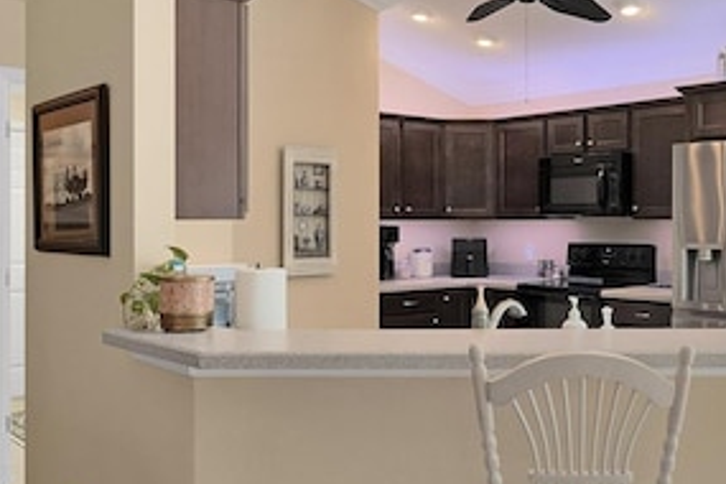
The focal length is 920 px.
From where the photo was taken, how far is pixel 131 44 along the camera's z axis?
2779mm

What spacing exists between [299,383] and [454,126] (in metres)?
5.14

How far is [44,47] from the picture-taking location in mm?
3394

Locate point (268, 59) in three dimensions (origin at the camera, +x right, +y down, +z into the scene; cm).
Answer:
(-50, -100, 518)

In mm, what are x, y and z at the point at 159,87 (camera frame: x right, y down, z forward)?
(-579, -450, 2814)

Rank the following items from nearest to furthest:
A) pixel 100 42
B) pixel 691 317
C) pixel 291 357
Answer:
pixel 291 357, pixel 100 42, pixel 691 317

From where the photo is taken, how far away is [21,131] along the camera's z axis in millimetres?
7024

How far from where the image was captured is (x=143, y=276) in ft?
8.94

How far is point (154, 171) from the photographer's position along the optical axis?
2.82m

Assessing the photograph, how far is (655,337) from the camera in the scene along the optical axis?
242 cm

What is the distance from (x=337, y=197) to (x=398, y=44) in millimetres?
2186

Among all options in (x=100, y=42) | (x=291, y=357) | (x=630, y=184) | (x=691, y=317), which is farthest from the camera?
(x=630, y=184)

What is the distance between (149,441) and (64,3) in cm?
149

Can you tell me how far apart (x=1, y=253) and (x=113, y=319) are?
6.13ft

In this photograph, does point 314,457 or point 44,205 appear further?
point 44,205

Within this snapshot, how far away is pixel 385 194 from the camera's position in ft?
23.1

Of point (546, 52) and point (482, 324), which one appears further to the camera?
point (546, 52)

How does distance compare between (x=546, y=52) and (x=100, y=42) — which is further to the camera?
(x=546, y=52)

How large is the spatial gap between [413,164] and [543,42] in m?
1.42

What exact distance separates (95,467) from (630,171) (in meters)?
4.32

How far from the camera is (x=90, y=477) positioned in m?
3.09

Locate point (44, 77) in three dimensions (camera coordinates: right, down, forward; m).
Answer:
(-1.08, -0.57, 3.40)

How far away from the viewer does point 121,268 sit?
2.87m
